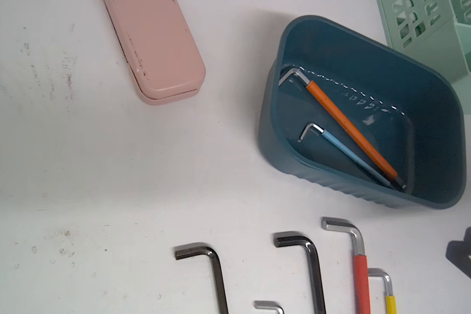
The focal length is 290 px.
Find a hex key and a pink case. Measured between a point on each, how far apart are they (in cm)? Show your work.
Hex key: pixel (183, 251), depth ≈ 27.8 cm
Pink case: pixel (163, 56), depth ≈ 29.0 cm
Difference across the image ≈ 18.2 cm
Depth difference = 29.0 - 27.8 = 1.2 cm
Straight-line distance = √(difference across the image² + depth difference²) = √(18.2² + 1.2²) = 18.2 cm
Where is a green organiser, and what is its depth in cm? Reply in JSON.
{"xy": [469, 10], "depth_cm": 40.0}
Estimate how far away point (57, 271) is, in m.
0.250
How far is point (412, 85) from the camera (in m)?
0.364
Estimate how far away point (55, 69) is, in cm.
28.5
